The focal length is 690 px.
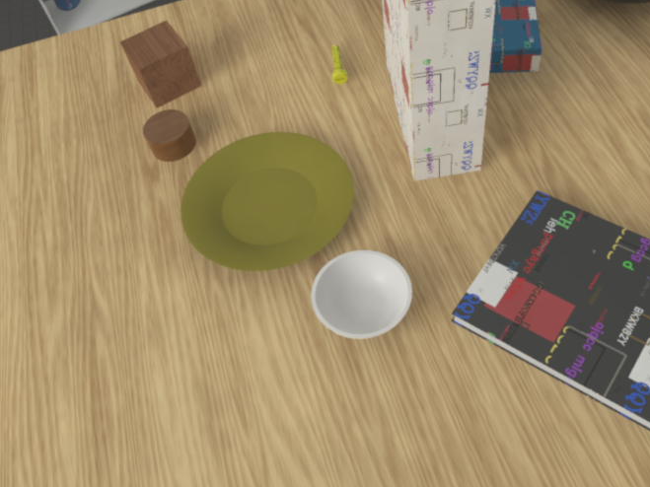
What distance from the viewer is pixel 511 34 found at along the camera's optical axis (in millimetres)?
666

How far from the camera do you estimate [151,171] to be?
66.5 cm

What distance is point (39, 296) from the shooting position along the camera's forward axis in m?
0.598

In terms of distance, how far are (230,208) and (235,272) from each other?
0.067 metres

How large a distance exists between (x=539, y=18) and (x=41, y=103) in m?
0.535

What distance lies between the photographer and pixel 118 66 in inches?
29.90

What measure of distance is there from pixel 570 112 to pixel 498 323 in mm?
241

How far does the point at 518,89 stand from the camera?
26.16 inches

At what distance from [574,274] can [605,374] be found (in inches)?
3.24

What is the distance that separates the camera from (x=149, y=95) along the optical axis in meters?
0.710

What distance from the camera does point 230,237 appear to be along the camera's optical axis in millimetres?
601

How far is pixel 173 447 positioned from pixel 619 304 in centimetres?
34.5

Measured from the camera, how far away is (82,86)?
748 mm

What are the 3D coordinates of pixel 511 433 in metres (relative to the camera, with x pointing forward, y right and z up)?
(0.481, 0.130, -0.132)

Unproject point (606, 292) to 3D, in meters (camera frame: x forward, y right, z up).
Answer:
(0.518, 0.211, -0.037)

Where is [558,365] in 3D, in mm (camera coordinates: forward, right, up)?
(491, 166, -87)

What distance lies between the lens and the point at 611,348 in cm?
49.3
